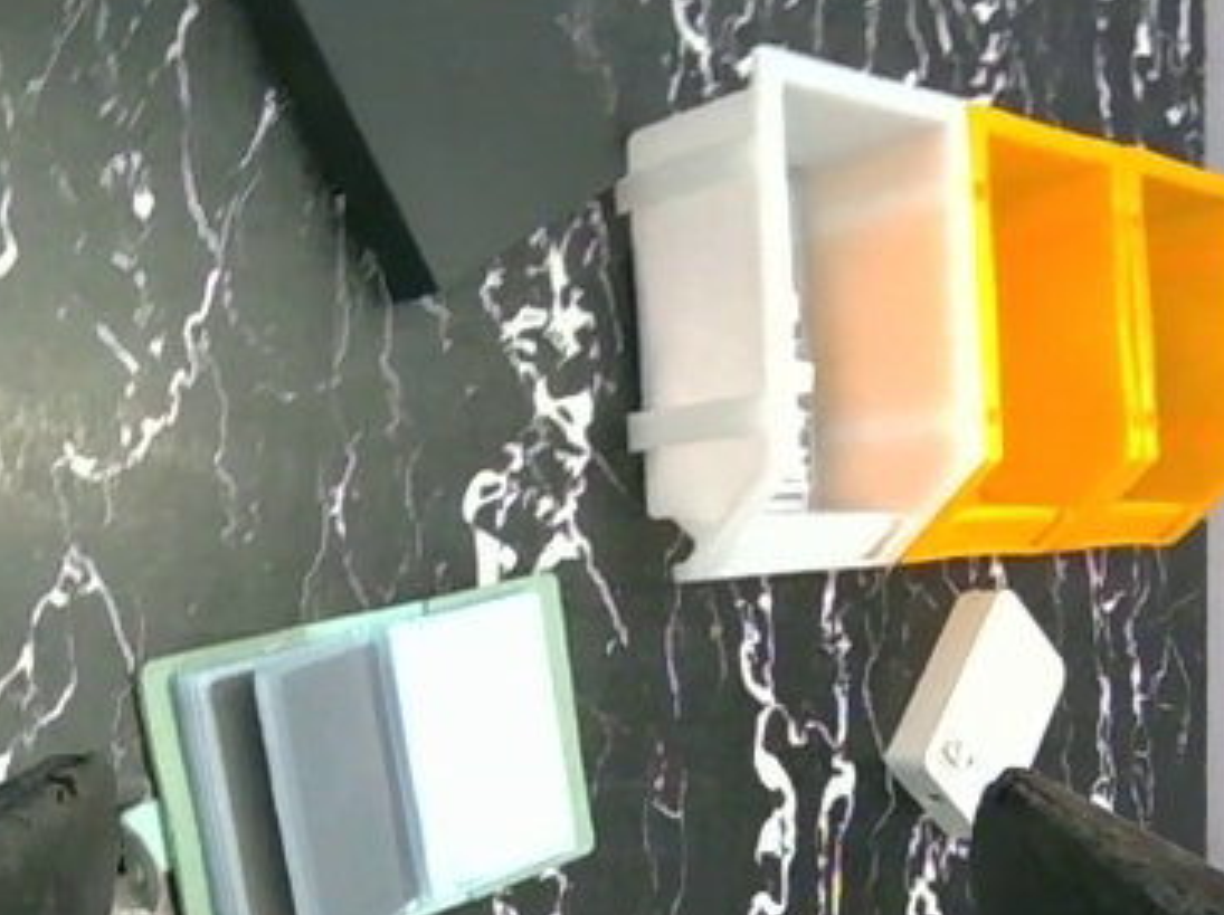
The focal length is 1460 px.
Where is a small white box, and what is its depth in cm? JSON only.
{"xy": [987, 695], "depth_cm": 66.4}
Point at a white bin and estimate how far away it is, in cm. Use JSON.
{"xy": [759, 417], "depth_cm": 50.0}
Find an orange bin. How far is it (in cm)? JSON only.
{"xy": [1115, 232], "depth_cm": 63.7}
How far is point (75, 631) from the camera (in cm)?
41.3
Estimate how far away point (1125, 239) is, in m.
0.640
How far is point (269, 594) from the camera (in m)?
0.453
